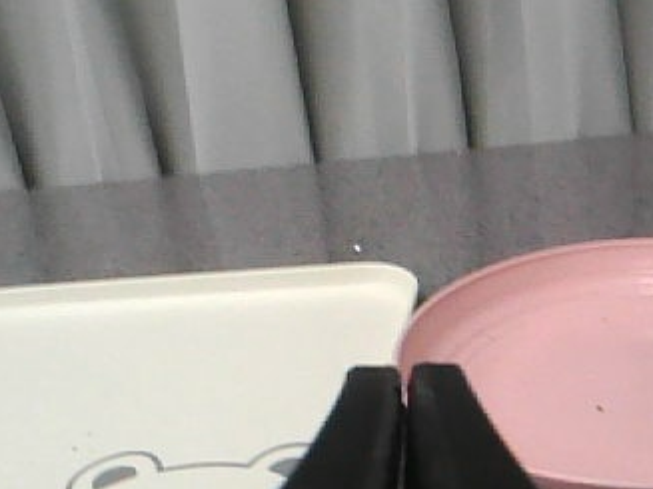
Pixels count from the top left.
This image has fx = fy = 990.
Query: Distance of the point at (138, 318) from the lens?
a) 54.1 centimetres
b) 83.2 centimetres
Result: a) 54.1 centimetres
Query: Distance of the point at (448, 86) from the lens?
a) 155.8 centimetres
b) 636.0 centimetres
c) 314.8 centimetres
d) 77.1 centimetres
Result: d) 77.1 centimetres
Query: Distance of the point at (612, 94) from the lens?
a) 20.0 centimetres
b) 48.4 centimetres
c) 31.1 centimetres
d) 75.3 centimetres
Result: d) 75.3 centimetres
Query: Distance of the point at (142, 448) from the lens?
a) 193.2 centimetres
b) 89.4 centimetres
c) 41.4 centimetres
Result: c) 41.4 centimetres
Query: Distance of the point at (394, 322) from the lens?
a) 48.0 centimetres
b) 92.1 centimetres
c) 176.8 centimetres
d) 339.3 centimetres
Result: a) 48.0 centimetres
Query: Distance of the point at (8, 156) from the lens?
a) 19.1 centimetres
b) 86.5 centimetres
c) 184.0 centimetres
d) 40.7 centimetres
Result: b) 86.5 centimetres
